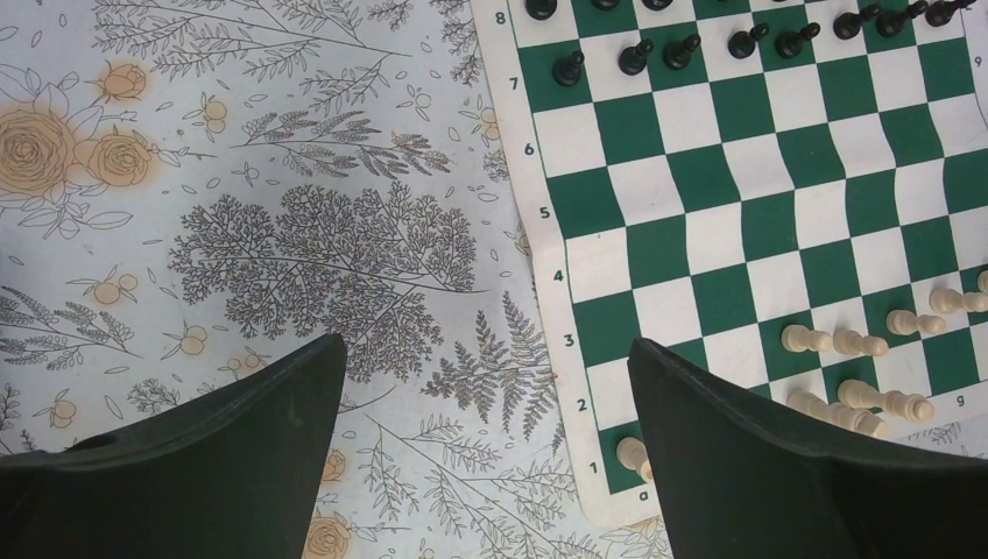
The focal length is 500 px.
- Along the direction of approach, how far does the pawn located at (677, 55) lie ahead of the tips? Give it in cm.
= 20.3
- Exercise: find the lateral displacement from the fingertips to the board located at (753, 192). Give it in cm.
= right by 15.6
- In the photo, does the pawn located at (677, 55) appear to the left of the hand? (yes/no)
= no
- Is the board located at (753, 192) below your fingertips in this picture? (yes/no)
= no
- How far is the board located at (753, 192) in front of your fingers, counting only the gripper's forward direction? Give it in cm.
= 15.3
